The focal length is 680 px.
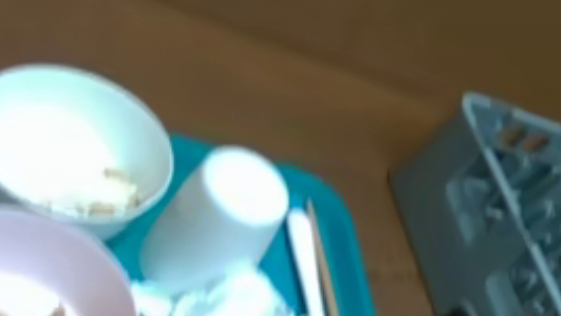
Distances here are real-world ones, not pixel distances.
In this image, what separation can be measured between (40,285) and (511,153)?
454mm

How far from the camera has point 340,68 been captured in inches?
28.40

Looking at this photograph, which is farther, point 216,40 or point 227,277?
point 216,40

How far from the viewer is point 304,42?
2.315 ft

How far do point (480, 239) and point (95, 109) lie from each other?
0.297 m

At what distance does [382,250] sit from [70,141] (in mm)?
256

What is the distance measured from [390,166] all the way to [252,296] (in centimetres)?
28.3

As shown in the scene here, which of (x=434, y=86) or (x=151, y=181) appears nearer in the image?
(x=151, y=181)

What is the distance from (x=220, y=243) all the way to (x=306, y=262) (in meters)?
0.116

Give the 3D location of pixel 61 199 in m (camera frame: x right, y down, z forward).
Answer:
(-0.130, 0.026, 0.417)

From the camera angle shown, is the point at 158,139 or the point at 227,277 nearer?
the point at 227,277

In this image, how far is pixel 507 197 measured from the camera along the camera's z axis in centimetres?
51.0

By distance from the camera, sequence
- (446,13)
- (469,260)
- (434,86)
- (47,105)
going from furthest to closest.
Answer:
(434,86) > (446,13) > (469,260) > (47,105)

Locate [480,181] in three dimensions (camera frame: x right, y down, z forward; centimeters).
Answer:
(16.1, 1.9, 53.7)

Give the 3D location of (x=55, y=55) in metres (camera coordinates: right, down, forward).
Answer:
(-0.167, -0.075, 0.529)

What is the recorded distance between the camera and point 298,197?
21.16 inches

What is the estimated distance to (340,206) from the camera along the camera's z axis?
0.538 metres

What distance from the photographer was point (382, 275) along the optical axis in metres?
0.534

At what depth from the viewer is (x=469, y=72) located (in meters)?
0.757

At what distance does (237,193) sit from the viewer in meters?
0.389

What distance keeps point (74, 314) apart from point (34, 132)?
0.126 meters

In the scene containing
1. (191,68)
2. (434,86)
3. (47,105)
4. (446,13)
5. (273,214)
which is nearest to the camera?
(273,214)

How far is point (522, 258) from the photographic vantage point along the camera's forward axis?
0.482 metres
